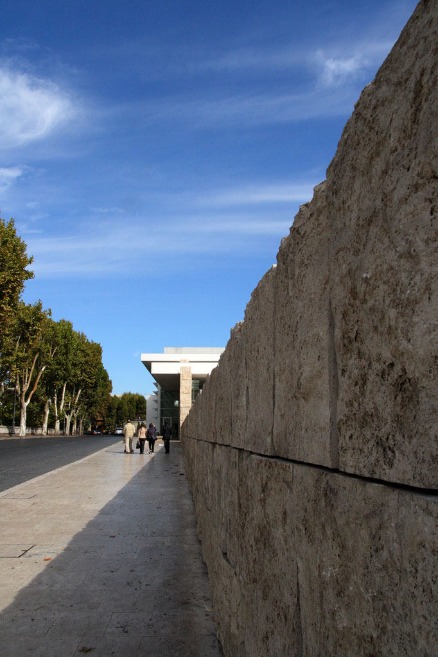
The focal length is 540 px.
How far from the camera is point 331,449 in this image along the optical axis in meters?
1.53

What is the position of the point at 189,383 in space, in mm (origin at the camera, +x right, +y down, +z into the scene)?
(-2000, 3803, 37250)

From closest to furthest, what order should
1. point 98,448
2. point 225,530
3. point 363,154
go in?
point 363,154 < point 225,530 < point 98,448

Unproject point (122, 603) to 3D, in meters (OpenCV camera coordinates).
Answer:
(-0.79, 2.26, 4.46)

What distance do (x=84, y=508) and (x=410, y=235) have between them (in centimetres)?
876

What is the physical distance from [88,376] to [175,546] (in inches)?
2348

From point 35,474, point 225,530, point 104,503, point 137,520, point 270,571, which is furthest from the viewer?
point 35,474

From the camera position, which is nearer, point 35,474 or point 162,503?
point 162,503

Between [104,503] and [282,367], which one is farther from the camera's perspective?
[104,503]

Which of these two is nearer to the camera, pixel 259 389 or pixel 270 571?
pixel 270 571

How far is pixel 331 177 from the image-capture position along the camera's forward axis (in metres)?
1.63

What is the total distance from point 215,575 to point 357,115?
357 centimetres

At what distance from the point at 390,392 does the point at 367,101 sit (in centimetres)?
74

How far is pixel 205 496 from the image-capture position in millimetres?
5590

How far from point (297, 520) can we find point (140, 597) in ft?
11.3

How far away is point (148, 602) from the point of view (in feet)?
14.9

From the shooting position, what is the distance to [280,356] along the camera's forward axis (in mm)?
2168

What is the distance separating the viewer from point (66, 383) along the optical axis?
195 feet

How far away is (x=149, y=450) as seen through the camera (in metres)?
26.0

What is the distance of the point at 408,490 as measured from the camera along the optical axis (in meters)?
1.13

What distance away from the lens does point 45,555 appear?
591cm

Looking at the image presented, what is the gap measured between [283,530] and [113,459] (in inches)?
792

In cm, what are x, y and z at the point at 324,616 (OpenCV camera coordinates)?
(29, 78, 147)
